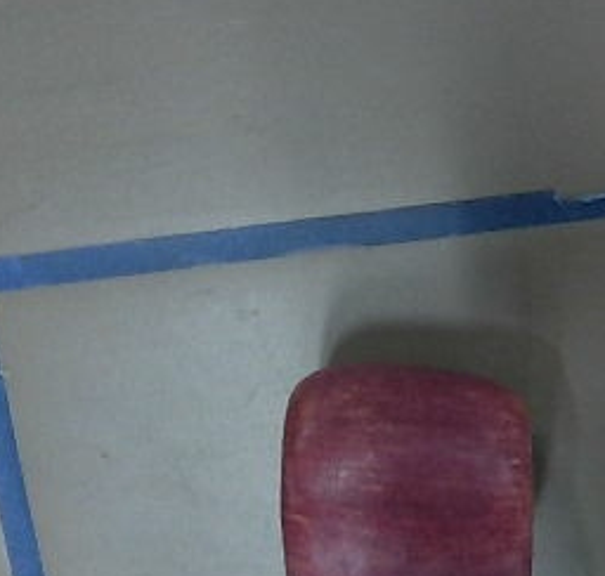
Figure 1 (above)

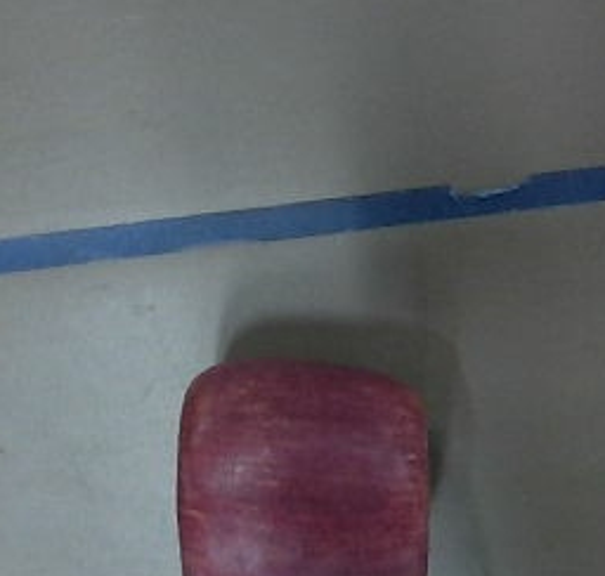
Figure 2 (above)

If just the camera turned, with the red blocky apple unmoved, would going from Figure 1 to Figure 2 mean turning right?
yes
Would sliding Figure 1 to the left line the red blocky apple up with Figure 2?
yes
